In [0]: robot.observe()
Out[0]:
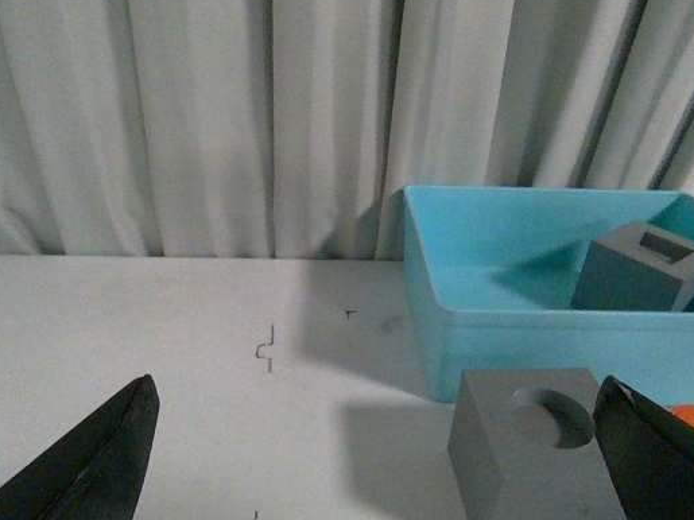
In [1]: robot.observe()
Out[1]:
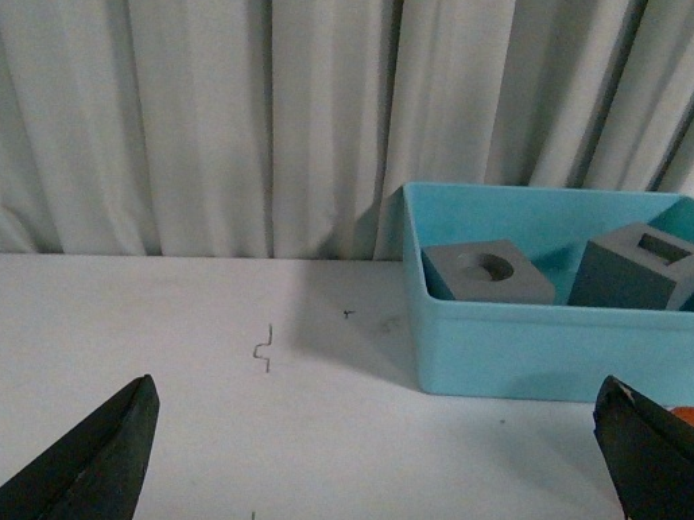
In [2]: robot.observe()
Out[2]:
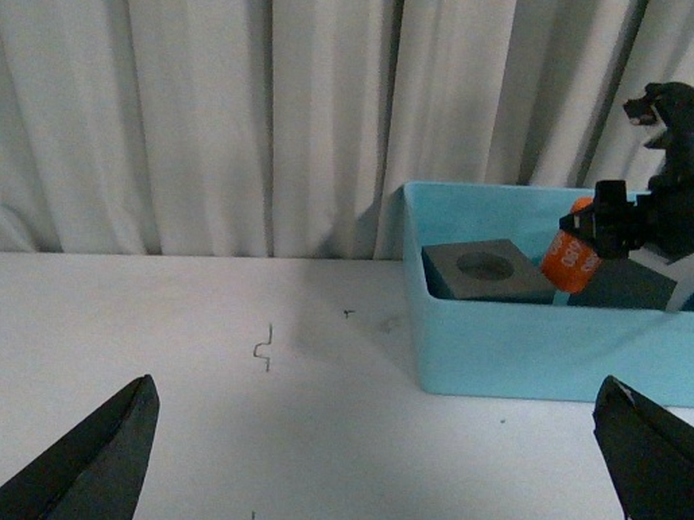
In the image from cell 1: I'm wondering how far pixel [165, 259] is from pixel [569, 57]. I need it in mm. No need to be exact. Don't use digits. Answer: four hundred ninety-two millimetres
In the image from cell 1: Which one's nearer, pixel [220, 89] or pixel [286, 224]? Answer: pixel [220, 89]
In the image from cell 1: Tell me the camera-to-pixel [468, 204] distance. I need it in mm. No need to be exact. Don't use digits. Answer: six hundred seven millimetres
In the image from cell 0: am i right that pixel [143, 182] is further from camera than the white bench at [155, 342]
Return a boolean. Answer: true
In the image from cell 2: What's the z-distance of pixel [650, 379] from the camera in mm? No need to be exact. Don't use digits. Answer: four hundred forty-six millimetres
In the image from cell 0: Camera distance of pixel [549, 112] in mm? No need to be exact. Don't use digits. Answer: five hundred eighty-one millimetres
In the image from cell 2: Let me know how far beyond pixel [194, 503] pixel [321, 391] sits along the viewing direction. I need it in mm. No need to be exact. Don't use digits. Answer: one hundred two millimetres
